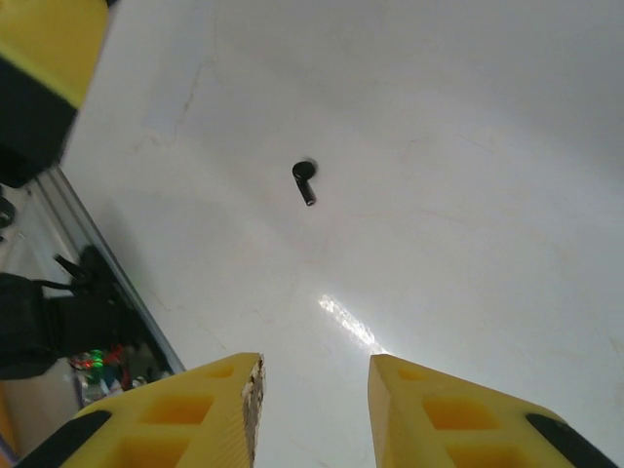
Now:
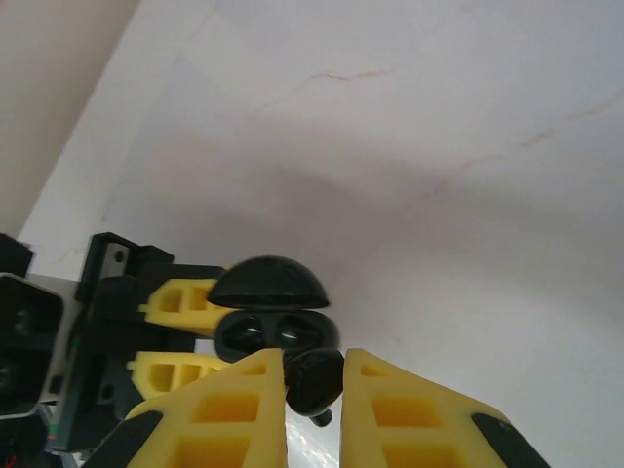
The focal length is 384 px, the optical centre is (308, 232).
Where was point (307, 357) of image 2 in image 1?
on the gripper
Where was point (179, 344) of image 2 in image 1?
moved
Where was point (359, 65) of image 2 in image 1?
out of view
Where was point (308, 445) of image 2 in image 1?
hidden
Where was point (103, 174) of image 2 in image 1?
[180, 45]
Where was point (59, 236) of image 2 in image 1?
[131, 119]
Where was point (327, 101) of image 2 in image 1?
out of view
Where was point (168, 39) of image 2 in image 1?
out of view
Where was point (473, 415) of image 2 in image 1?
on the gripper
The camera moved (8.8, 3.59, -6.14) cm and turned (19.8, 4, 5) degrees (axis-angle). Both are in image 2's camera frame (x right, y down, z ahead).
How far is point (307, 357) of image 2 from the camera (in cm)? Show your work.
Same point in image 1: it moves with the camera, so can't triangulate
Depth by eye: about 8.9 cm
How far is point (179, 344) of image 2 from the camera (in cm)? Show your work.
Same point in image 1: it moved, so can't triangulate
Depth by eye: about 18.0 cm
